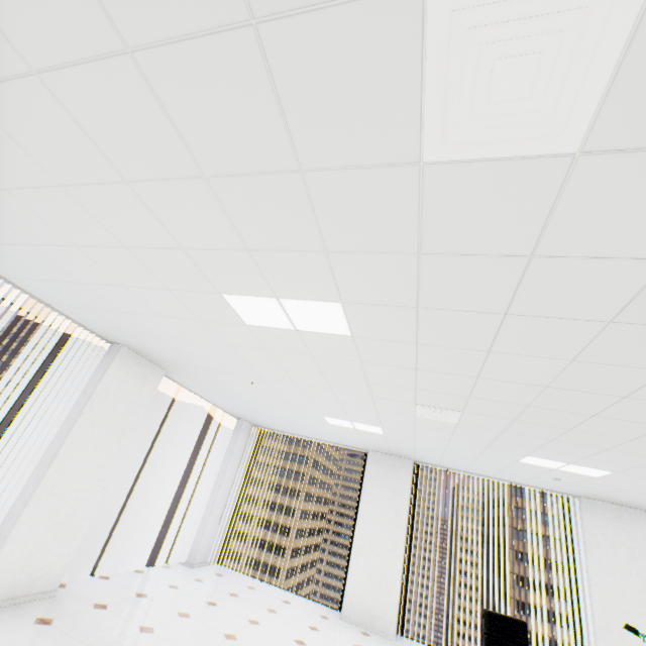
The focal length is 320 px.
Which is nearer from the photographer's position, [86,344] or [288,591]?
[86,344]

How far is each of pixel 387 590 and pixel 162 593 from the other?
3900 millimetres

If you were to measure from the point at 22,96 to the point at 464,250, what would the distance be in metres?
2.10

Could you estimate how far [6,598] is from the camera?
3521 millimetres

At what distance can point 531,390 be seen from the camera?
2.69 m

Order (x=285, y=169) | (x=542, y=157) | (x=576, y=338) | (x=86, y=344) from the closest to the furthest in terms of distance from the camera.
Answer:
(x=542, y=157)
(x=285, y=169)
(x=576, y=338)
(x=86, y=344)

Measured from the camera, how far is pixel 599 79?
2.95 ft

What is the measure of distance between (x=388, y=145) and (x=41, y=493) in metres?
5.08

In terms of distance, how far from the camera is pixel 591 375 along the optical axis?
227 centimetres

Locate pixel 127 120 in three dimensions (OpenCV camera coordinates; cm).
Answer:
(-84, -87, 138)

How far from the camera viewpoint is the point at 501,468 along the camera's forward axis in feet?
18.5

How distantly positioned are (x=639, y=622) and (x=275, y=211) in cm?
823

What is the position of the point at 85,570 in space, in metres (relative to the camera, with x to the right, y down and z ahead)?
(-3.65, 3.81, 4.96)

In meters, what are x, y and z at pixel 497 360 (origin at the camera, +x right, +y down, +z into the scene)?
(1.30, 0.28, 2.40)

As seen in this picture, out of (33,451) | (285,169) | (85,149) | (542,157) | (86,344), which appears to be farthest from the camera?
(86,344)

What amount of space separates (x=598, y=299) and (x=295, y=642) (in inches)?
226

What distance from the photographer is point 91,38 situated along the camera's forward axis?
1133 mm

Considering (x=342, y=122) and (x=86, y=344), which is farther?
(x=86, y=344)

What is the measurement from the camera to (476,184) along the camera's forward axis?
1.25 m

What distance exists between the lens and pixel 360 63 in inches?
39.5

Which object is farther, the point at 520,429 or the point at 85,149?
the point at 520,429

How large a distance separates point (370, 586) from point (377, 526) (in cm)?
99

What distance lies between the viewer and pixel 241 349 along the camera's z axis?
3.55 m
